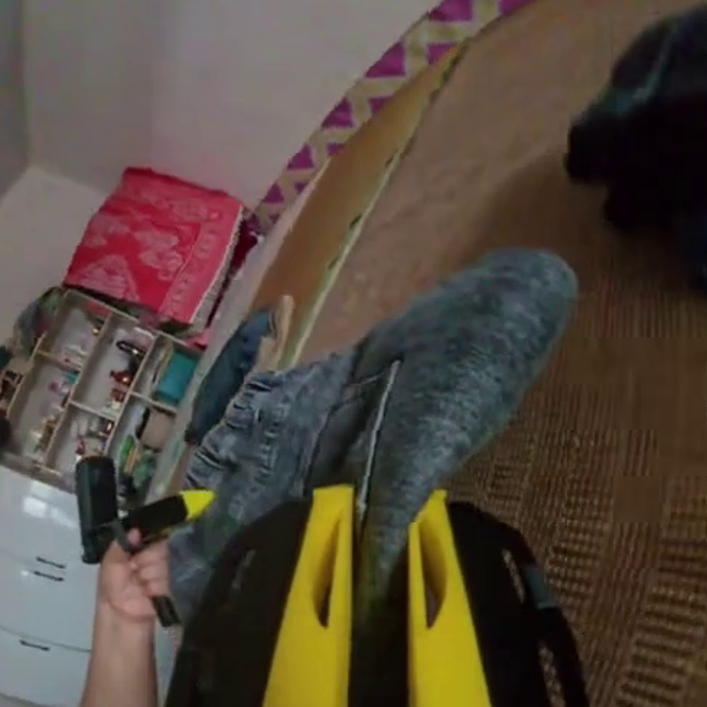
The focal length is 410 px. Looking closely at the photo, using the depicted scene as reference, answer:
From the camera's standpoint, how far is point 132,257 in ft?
8.922

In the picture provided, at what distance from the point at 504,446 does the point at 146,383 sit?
3139 millimetres

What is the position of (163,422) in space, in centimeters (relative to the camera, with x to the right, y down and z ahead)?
(-141.8, 43.7, 286.6)

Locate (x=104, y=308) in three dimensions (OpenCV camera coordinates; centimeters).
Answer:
(-182.3, -44.1, 280.5)

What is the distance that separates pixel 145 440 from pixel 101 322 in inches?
37.26

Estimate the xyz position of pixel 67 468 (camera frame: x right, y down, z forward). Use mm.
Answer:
(-2162, 687, 2578)

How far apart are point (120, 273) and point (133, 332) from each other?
17.83 inches

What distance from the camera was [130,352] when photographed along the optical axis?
2864 mm

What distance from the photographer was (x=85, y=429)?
8.863 feet

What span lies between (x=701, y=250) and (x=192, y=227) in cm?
306.5

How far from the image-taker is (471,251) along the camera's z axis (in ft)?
1.474

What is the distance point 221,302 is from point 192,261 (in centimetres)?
35.3

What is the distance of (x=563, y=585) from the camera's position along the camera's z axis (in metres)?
0.164

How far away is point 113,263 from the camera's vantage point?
8.829 ft

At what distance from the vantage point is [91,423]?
271.9 cm

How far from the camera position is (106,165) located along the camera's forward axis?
2.780 meters

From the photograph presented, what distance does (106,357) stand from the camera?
9.216 ft
